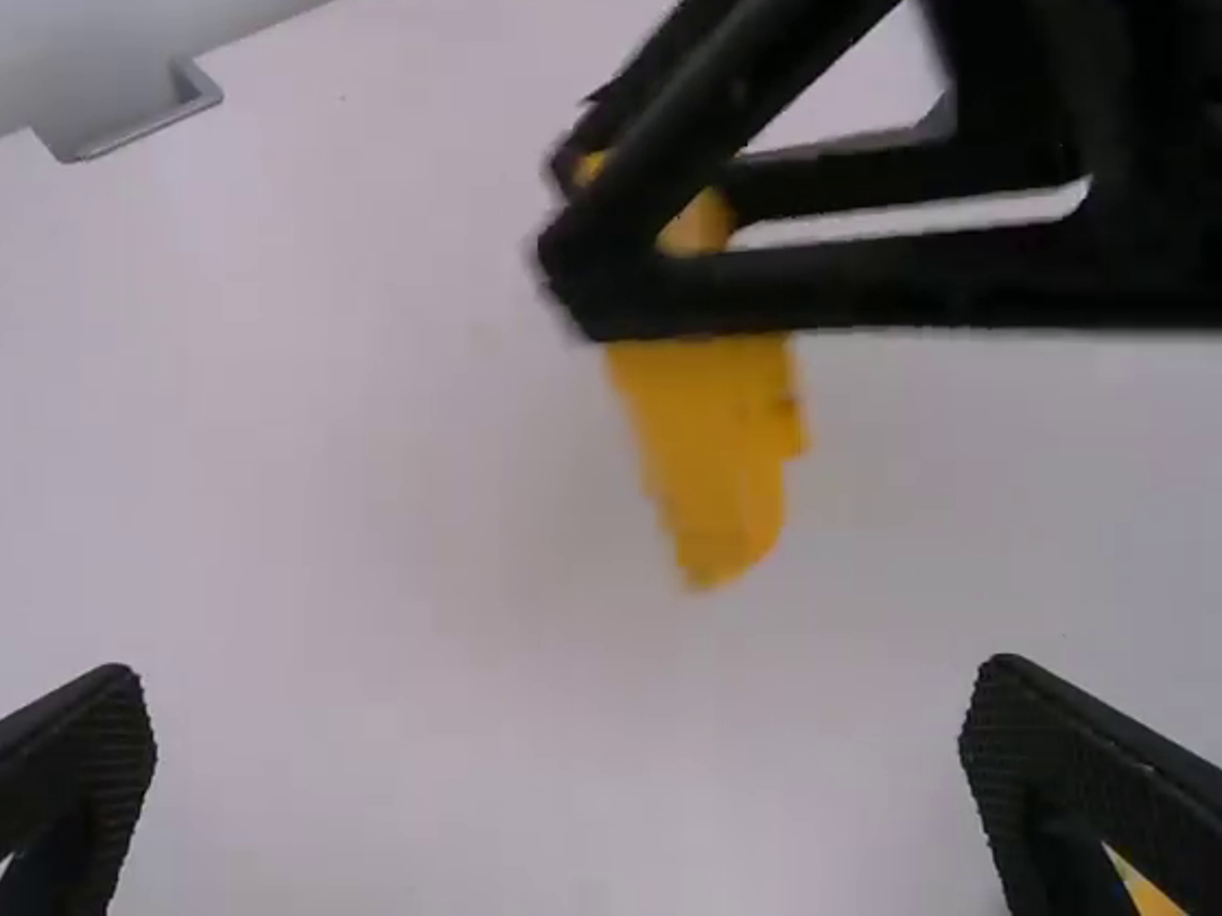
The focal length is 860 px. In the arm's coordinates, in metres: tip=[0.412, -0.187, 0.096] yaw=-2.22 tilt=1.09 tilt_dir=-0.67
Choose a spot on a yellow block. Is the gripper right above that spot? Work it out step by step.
Yellow block: at (709, 401)
Going straight down, the gripper lands at: (538, 871)
Error right in the picture ≈ 0.022 m
Error up in the picture ≈ 0.046 m
Picture right, in the arm's axes = (cos(yaw), sin(yaw)) = (cos(-2.22), sin(-2.22)) = (-0.605, -0.797)
Picture up, in the arm's axes = (-sin(yaw), cos(yaw)) = (0.797, -0.605)
Move = error right · picture right + error up · picture up = 0.022 · (-0.605, -0.797) + 0.046 · (0.797, -0.605) = (0.023, -0.045) m
Goal = tip + move = (0.412, -0.187) + (0.023, -0.045) = (0.435, -0.232) m
Distance to move = √(0.023² + (-0.045)²) = 0.051 m
Lined up (within 0.02 m)? 0.051 ≥ 0.02, so no
